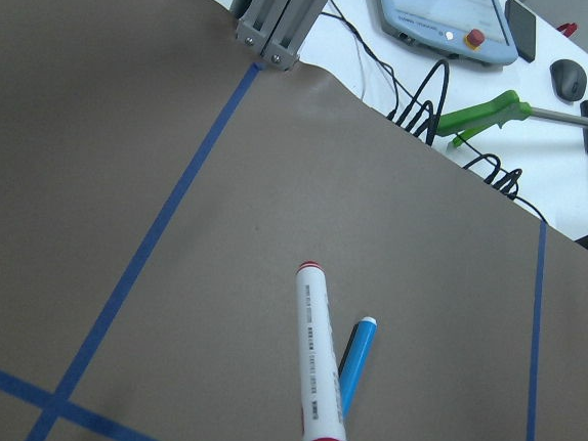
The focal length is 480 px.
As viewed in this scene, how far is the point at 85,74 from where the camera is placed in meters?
0.41

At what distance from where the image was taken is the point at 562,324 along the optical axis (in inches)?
21.27

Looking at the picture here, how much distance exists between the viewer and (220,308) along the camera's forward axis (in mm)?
367

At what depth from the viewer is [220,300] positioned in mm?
370

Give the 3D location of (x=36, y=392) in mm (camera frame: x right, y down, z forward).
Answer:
(-158, 106, 289)

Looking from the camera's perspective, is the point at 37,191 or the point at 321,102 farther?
the point at 321,102

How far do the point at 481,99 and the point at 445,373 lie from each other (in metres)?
0.50

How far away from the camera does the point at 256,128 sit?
1.545 ft

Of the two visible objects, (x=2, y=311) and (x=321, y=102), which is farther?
(x=321, y=102)

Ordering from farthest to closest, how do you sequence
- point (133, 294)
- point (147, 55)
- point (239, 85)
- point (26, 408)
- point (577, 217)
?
point (577, 217), point (239, 85), point (147, 55), point (133, 294), point (26, 408)

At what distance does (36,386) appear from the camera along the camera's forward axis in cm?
29.0

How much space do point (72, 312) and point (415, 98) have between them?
542 millimetres

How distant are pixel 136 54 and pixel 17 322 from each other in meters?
0.27

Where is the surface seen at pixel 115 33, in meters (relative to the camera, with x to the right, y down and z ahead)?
(-0.168, -0.176, 0.449)

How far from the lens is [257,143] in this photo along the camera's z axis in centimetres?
46.2

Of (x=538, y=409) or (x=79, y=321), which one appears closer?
(x=79, y=321)

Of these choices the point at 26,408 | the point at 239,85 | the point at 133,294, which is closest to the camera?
the point at 26,408

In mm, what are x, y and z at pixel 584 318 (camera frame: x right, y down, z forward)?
(346, 117, 563)

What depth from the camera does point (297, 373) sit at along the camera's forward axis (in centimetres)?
36.8

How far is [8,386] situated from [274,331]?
0.598 ft

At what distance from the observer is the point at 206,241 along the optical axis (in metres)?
0.39

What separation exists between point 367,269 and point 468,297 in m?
0.12

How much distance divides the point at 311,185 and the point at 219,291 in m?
0.15
